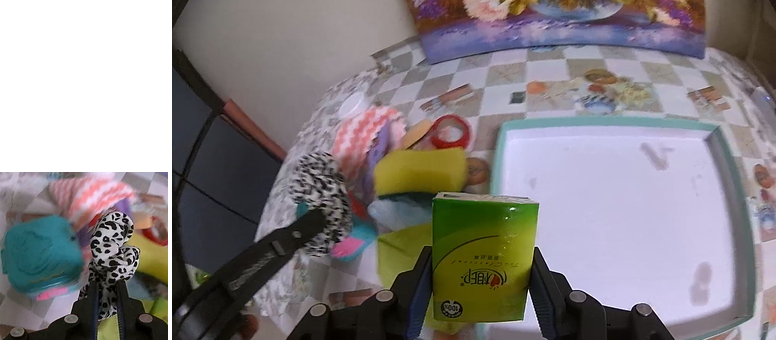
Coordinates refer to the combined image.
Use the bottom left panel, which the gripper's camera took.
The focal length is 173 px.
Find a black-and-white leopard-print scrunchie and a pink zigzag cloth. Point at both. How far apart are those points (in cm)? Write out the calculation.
Black-and-white leopard-print scrunchie: pixel (112, 244), depth ≈ 12.5 cm
Pink zigzag cloth: pixel (92, 194), depth ≈ 21.6 cm
Difference across the image ≈ 6.6 cm
Depth difference = 21.6 - 12.5 = 9.1 cm
Straight-line distance = √(difference across the image² + depth difference²) = √(6.6² + 9.1²) = 11.2 cm
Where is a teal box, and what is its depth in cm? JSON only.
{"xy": [40, 256], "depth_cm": 16.4}
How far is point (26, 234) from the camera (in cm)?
17.4
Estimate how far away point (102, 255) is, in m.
0.12
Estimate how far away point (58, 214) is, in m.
0.31
